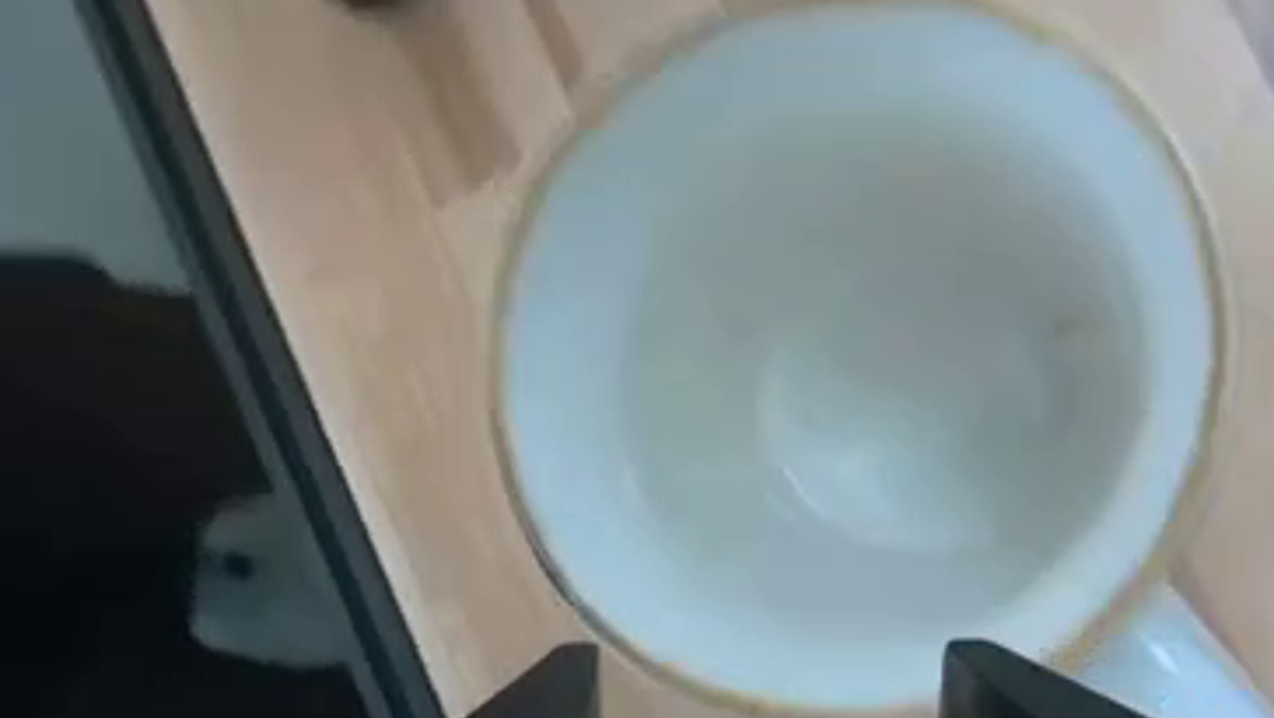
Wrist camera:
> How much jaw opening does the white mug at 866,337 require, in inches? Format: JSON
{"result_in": 3.5}
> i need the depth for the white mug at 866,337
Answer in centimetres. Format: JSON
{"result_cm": 25.6}
